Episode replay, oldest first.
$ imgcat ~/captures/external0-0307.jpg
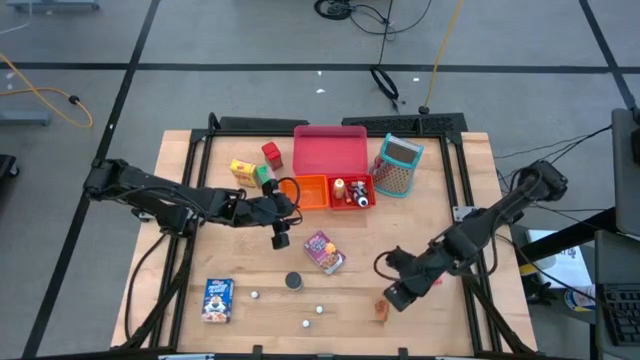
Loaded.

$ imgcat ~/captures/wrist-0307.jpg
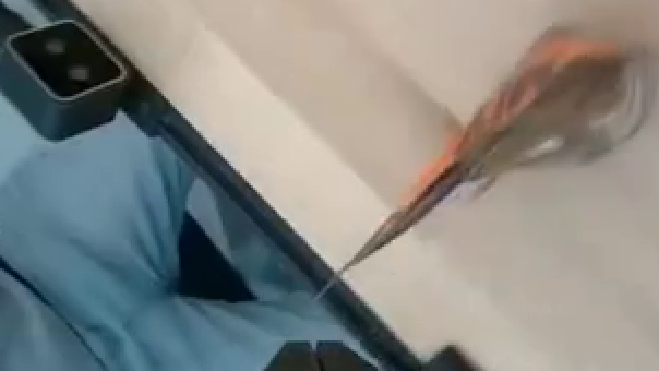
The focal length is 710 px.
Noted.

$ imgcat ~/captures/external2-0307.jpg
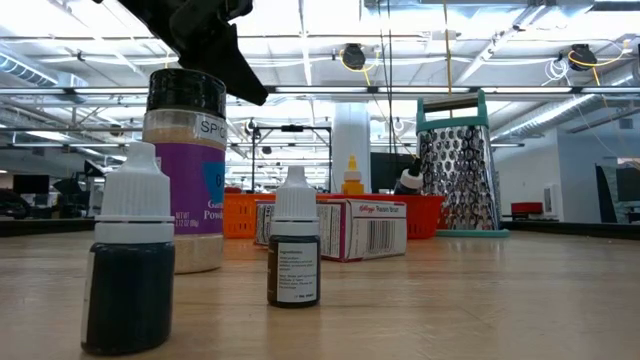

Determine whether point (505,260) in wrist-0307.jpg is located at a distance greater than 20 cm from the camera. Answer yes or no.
Yes.
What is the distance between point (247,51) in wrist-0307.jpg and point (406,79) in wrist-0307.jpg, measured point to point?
7.2 cm.
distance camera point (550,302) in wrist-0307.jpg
27.1 cm.
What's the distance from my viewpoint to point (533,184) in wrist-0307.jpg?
25.9 cm.
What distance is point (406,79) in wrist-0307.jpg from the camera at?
26.9 cm.
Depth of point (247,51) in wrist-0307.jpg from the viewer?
30.0 cm.
